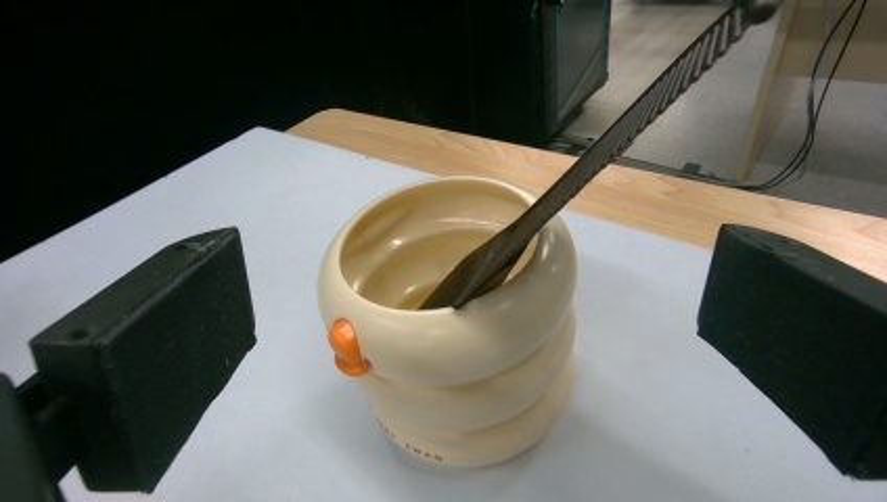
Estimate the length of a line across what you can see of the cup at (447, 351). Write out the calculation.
Physical size ~ 12.6 cm
Edge pixels: (447, 176), (447, 465)
Size in pixels = 465 - 176 = 289 px
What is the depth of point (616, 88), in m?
2.033
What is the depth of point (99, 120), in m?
0.943
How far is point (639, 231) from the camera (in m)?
0.304
